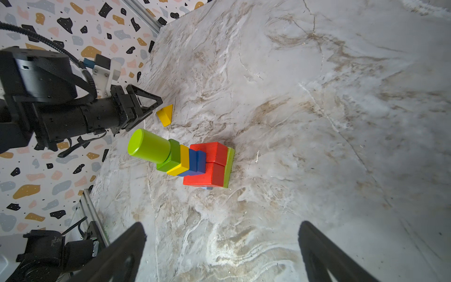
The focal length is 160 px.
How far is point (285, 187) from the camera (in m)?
0.204
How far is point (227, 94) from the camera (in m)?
0.320
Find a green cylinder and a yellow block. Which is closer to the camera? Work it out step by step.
Green cylinder: at (149, 147), depth ≈ 17.2 cm
Yellow block: at (182, 167), depth ≈ 20.2 cm
Depths: 17.2 < 20.2
Closer: green cylinder
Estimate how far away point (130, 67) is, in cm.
69.5
